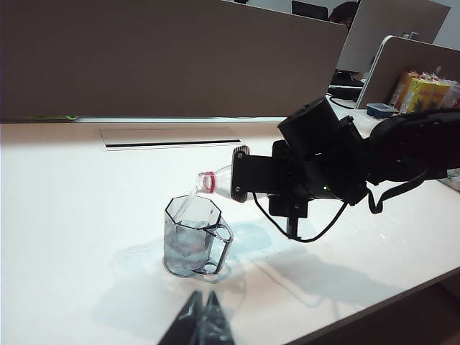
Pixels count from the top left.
Input: Tell me the sideways offset of the mug near <194, 221> relative to the end effector. (Unit: cm) Count right as positive.
Output: -6.0
Input: In this image, is the bottle near <216, 182> less than 100 cm from the tips of the fingers?
Output: Yes.
Input: Along the approach axis, how far is the mug near <194, 221> ahead of the jaws, in cm?
Output: 34.6
